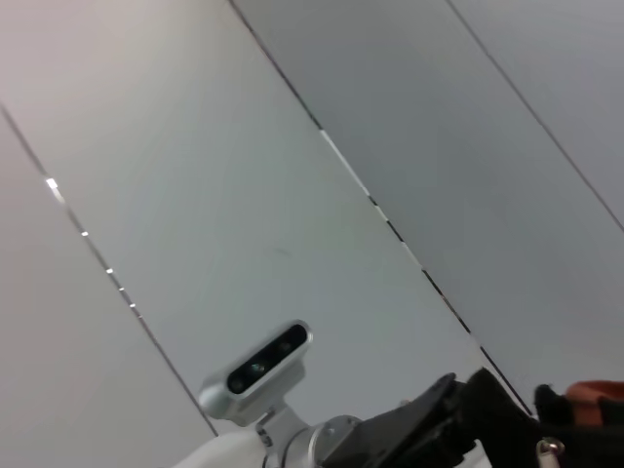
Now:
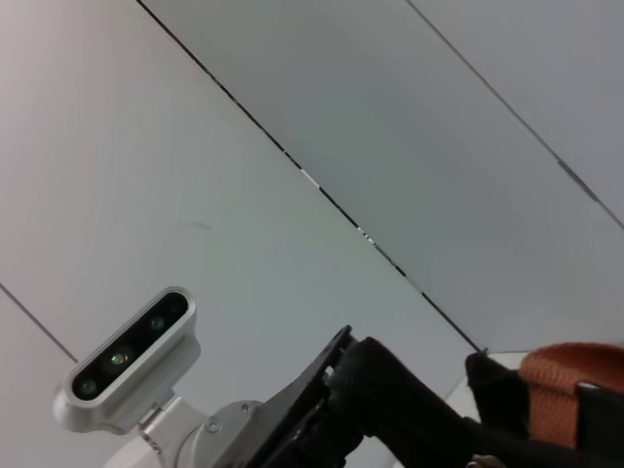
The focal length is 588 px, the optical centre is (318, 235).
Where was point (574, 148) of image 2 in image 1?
out of view
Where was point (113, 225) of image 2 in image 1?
[216, 272]
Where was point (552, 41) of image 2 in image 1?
out of view
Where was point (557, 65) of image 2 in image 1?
out of view
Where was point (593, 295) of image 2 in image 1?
out of view
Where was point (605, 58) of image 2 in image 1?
out of view
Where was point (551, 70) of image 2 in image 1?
out of view
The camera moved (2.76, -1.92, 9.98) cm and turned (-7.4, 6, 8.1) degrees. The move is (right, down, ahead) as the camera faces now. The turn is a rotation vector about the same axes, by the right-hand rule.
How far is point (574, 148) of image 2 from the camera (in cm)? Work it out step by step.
Same point in image 1: out of view, so can't triangulate
Depth ≈ 52.7 cm
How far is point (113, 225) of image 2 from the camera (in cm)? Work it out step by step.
Same point in image 1: (216, 272)
Lens distortion: small
Corrected for the turn = (216, 272) rotated by (7.4, -6, -8.1) degrees = (152, 215)
Parallax in x = 152 - 113 = 39 px
Pixels from centre = 152 - 318 = -166 px
Depth = (focal length * move right - pixels from centre * move ahead) / parallax = (588 * 2.76 - (-166) * 9.98) / 39 = (1622.88 - (-1656.68)) / 39 = 3279.56 / 39 = 84.1 cm
